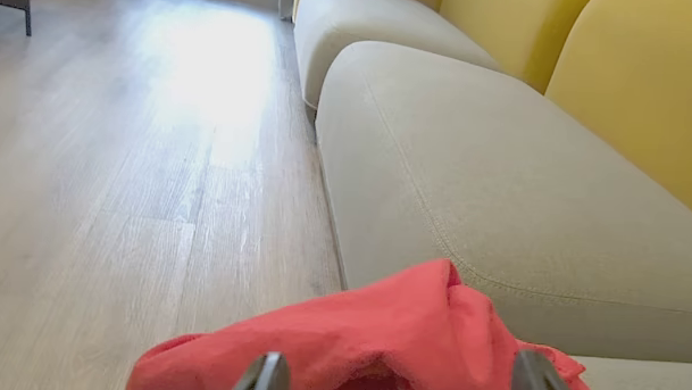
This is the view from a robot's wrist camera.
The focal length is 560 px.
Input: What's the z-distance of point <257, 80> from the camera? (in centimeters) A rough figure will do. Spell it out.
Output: Two hundred twenty centimetres
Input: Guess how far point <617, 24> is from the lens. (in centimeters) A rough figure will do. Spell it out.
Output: One hundred thirty-three centimetres
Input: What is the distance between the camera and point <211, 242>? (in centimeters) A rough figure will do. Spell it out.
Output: One hundred sixteen centimetres
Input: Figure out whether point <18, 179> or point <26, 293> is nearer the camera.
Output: Point <26, 293>
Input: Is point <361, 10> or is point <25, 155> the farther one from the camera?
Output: Point <361, 10>
